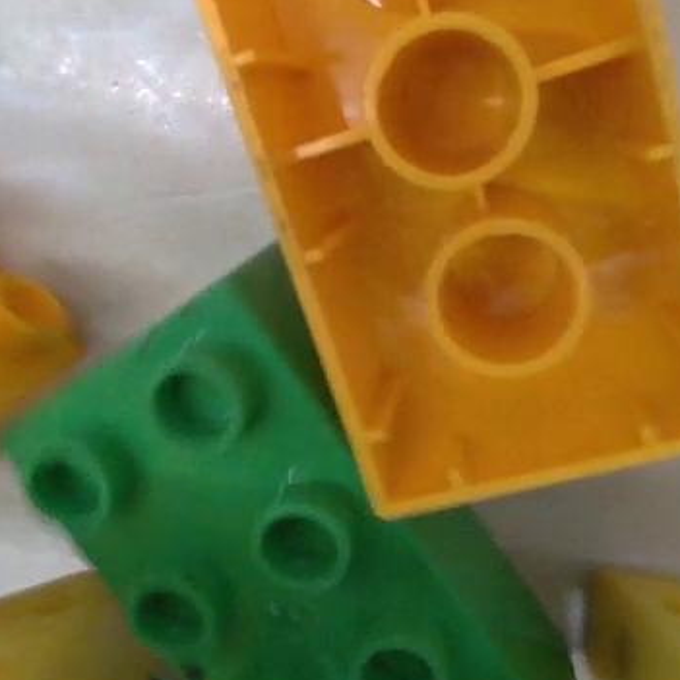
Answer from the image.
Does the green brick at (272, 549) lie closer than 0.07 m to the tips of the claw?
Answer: Yes.
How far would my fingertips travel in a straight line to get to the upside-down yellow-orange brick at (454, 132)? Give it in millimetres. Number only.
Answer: 57
